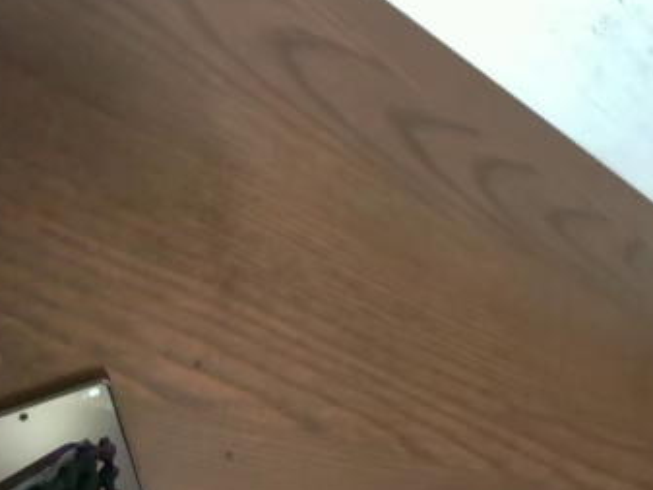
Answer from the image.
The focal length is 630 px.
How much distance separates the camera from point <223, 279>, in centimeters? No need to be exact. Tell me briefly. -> Along the camera's viewing axis, point <223, 279> is 38 centimeters out.
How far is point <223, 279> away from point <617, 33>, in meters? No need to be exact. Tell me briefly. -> A straight line from point <223, 279> to point <617, 33> would be 0.39 meters long.
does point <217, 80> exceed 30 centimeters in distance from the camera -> Yes.
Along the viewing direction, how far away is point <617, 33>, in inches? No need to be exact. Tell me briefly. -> Looking through the camera, point <617, 33> is about 20 inches away.
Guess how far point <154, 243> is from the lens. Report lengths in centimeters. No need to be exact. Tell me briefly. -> Point <154, 243> lies at roughly 36 centimeters from the camera.
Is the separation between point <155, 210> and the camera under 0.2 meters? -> No.
